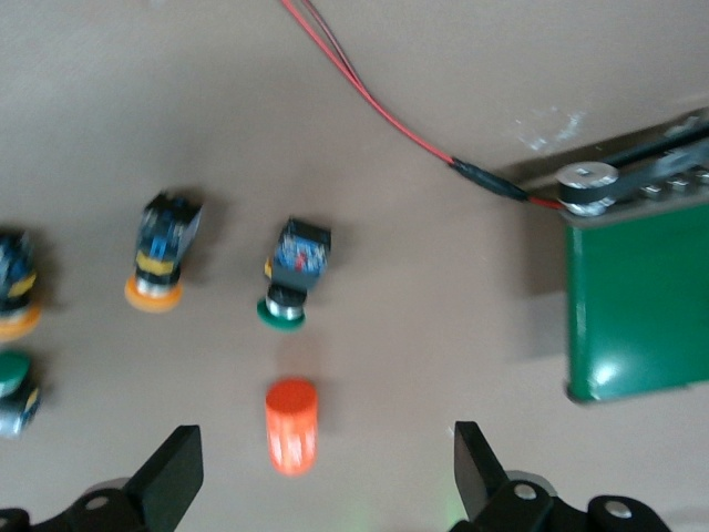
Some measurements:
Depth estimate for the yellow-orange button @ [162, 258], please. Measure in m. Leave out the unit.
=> 0.284
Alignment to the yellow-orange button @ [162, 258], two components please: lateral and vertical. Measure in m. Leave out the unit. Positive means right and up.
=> [-0.120, 0.059]
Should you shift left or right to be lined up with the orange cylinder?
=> left
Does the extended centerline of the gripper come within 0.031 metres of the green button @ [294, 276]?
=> No
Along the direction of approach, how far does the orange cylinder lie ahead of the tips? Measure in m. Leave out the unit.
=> 0.193
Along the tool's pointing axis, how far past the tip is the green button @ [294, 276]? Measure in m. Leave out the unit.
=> 0.141
